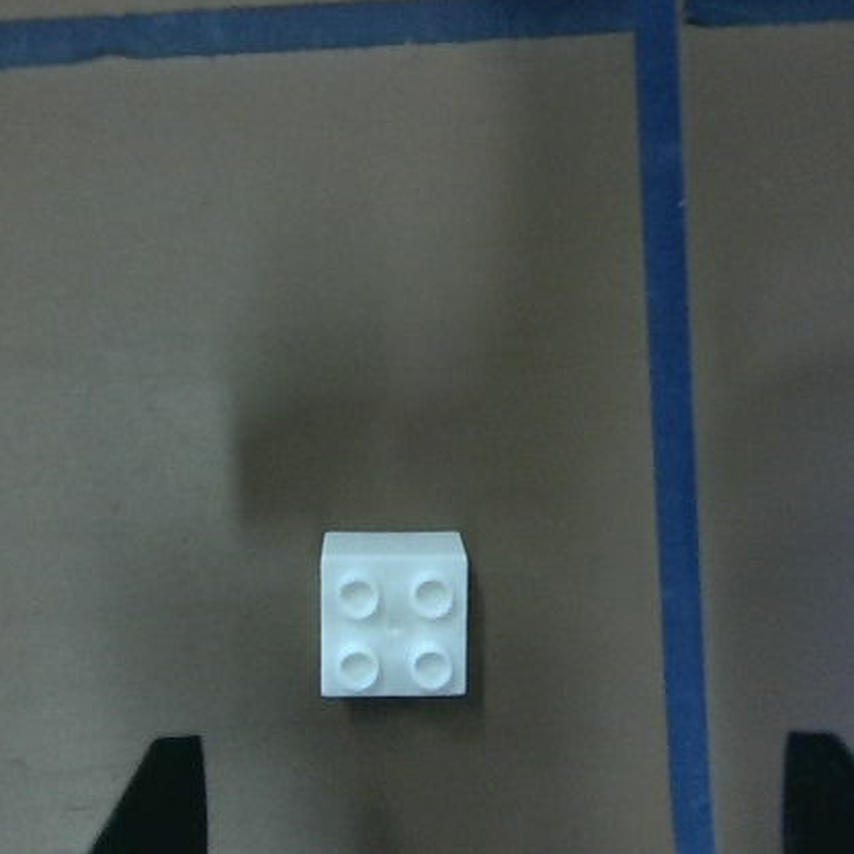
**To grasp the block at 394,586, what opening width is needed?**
1.2 inches.

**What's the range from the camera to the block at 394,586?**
8.2 inches.

